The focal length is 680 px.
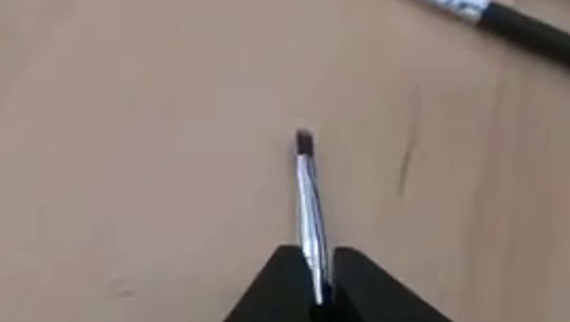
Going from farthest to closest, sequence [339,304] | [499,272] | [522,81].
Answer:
[522,81] → [499,272] → [339,304]

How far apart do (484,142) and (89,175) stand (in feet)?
0.236

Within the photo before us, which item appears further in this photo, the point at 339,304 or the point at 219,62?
the point at 219,62

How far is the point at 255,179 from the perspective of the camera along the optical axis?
118 millimetres

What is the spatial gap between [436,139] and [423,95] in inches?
0.41

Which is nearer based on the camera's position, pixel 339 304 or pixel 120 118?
pixel 339 304

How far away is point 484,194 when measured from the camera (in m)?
0.122

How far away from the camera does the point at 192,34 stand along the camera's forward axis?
13.6 centimetres

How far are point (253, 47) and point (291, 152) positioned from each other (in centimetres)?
2.6

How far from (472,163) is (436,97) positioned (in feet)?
0.051

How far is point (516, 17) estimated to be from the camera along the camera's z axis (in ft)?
0.467

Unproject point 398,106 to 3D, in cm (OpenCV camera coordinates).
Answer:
(2.1, -1.0, 13.1)

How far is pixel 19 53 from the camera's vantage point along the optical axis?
5.04 inches

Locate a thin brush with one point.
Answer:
(308,203)

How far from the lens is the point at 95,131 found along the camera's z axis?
12.0 centimetres

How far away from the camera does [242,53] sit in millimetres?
134

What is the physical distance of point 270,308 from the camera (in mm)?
81

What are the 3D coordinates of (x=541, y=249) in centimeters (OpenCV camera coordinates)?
(4.3, 1.5, 11.6)
